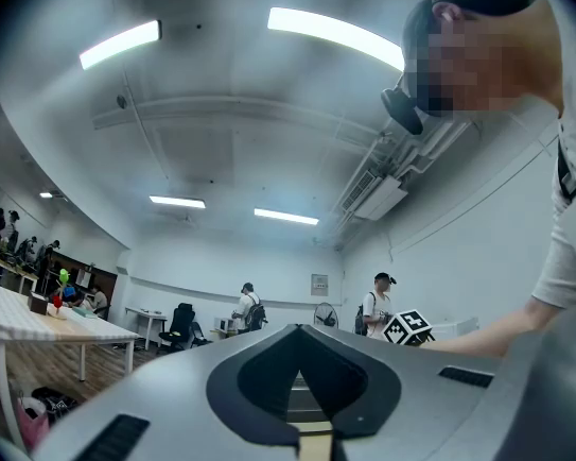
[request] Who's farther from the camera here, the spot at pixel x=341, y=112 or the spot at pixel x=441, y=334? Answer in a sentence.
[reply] The spot at pixel x=341, y=112 is farther.
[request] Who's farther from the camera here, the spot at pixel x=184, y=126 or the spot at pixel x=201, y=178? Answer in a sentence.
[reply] The spot at pixel x=201, y=178 is farther.
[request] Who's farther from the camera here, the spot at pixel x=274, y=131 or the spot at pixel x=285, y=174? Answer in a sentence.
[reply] The spot at pixel x=285, y=174 is farther.
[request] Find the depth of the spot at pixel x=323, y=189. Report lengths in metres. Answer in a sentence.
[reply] The spot at pixel x=323, y=189 sits about 3.16 m away.
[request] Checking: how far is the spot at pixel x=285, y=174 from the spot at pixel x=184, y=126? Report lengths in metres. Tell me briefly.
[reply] About 1.93 m.
